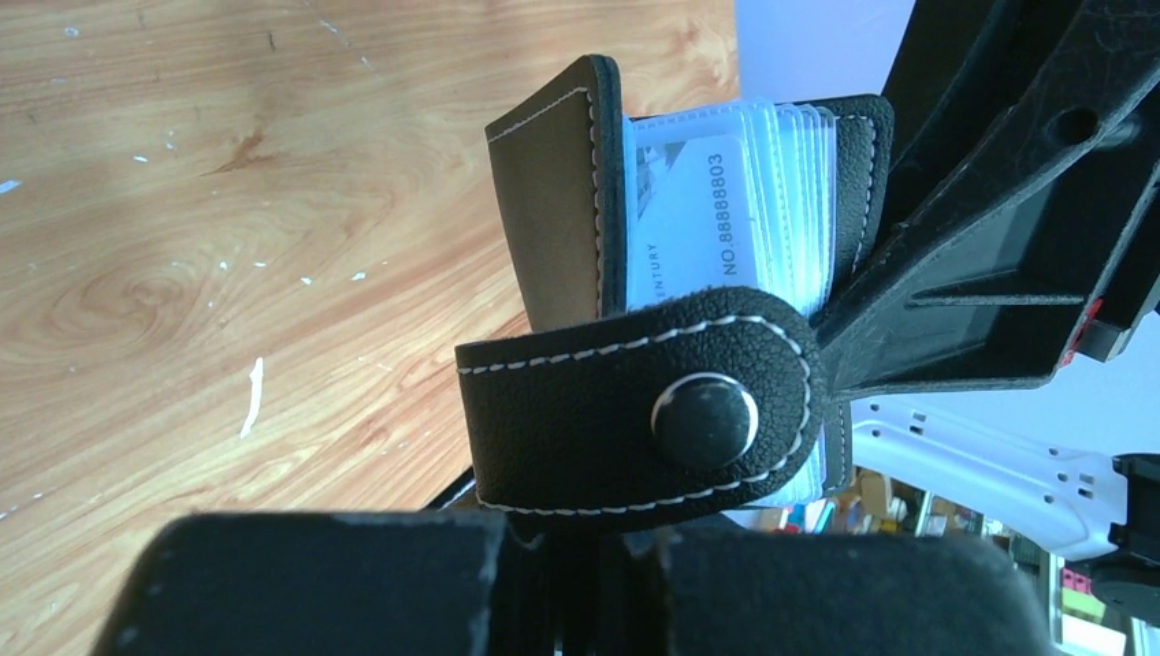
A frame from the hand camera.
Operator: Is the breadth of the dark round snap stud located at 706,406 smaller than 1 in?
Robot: Yes
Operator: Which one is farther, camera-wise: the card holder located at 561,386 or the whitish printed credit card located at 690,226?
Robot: The whitish printed credit card
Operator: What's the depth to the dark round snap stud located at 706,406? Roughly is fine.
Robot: 3 in
